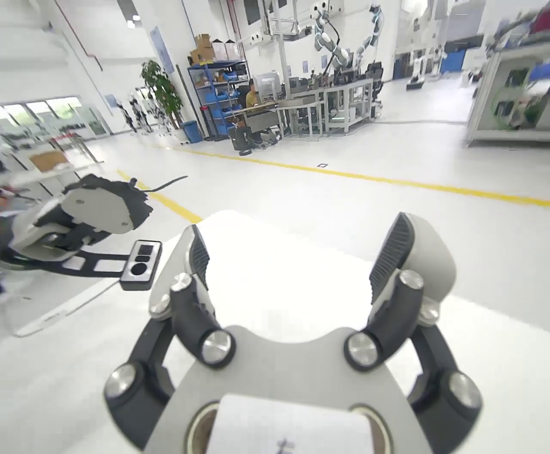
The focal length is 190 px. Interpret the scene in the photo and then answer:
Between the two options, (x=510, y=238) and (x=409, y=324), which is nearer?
(x=409, y=324)

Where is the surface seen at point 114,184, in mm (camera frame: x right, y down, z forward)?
(-168, -26, 182)

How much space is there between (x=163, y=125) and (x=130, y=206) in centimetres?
697.5

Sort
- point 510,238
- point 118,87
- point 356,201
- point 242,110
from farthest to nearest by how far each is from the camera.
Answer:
point 118,87 > point 242,110 > point 356,201 > point 510,238

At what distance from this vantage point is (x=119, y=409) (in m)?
0.050

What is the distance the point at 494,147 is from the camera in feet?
7.266

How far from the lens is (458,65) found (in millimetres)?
4993

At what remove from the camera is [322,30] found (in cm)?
297.3

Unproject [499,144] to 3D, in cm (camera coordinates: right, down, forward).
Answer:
(245.7, -80.3, 225.5)

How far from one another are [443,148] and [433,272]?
3121mm

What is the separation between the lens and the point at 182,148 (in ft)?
16.082

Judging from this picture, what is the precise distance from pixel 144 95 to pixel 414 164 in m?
7.067

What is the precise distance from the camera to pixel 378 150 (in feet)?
9.044

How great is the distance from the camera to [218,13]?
532.7cm

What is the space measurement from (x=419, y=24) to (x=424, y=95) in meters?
1.722

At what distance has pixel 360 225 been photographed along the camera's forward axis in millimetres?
1521

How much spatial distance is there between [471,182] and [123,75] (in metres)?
7.928

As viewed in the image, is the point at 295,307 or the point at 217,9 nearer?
the point at 295,307

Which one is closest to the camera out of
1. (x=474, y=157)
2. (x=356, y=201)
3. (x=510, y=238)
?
(x=510, y=238)

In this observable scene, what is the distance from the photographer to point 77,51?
4.612m

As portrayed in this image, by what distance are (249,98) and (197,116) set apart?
1549 millimetres

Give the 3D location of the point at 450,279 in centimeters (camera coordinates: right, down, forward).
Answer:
(6.2, 2.6, 7.4)

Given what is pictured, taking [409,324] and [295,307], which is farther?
[295,307]
